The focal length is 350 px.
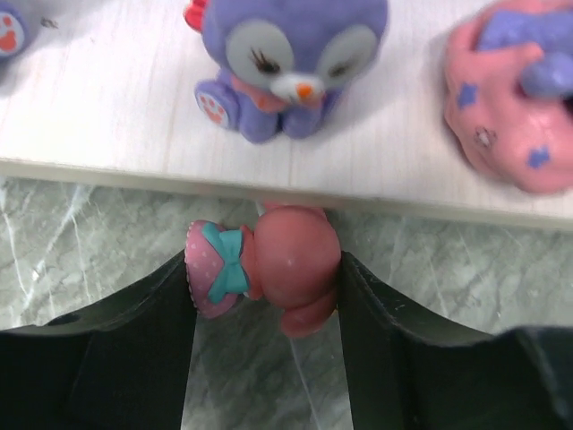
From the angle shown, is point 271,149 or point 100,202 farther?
point 100,202

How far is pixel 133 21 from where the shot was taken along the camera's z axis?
0.106 meters

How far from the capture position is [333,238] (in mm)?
132

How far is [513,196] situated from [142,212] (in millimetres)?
144

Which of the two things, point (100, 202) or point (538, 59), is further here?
point (100, 202)

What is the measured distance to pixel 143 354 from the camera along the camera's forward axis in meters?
0.080

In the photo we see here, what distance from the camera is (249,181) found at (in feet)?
0.330

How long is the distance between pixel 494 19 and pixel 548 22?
1.5 centimetres

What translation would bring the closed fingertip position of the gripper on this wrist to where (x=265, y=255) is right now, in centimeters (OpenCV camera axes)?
(-0.1, -0.4, -2.3)

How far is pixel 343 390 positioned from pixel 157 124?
0.429 ft

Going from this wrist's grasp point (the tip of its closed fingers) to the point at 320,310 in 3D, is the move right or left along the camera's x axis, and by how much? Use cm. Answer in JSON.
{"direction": "right", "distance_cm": 1.9}

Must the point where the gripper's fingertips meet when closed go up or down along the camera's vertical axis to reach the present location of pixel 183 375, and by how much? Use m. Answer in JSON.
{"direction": "down", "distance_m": 0.033}

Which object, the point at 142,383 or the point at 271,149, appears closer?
the point at 142,383

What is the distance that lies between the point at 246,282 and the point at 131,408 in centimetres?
5.8

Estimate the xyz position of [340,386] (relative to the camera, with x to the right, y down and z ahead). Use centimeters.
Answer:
(2.4, 7.4, 15.3)

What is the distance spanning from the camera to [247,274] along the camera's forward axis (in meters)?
0.126

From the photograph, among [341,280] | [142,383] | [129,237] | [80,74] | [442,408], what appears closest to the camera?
[442,408]

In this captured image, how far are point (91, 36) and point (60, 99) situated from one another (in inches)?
0.88

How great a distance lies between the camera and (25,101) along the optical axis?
96mm

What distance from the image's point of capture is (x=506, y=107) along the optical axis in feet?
0.286

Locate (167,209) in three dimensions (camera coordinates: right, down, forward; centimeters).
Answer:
(-5.3, -0.4, 15.9)

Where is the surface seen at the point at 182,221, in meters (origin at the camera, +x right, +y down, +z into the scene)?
(-0.047, 0.002, 0.159)

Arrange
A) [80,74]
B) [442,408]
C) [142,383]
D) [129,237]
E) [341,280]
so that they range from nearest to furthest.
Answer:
[442,408]
[142,383]
[80,74]
[341,280]
[129,237]

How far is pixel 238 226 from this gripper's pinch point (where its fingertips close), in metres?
0.024

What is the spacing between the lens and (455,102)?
10.0cm

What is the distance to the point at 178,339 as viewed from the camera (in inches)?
4.14
